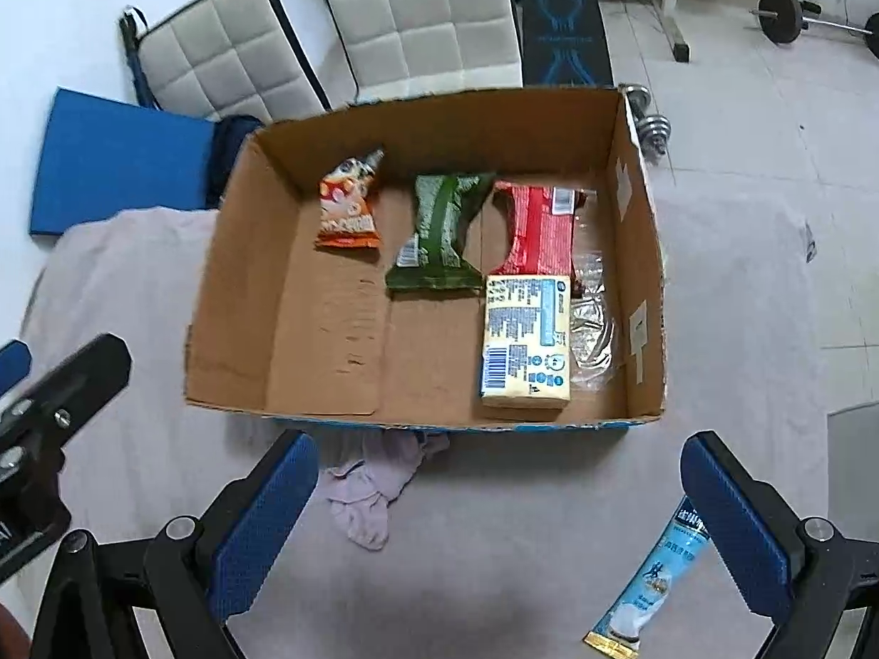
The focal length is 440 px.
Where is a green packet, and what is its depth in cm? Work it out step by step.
Position in the image: (431, 263)
Opposite edges: (433, 289), (445, 175)
Apparent size = √((445 − 433)² + (289 − 175)²) = 115 px
Physical size ≈ 9.5 cm
Distance from the camera = focal length × physical size ÷ apparent size = 440 × 9.5 ÷ 115 = 36.3 cm
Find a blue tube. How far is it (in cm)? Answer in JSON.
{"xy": [614, 636], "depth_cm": 25.1}
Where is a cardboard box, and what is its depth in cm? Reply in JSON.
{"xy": [301, 330], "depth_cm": 36.4}
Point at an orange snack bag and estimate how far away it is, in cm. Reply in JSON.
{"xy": [348, 221], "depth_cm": 35.7}
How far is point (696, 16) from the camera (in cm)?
150.6
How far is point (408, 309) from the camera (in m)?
0.36
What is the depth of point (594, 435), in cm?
31.4
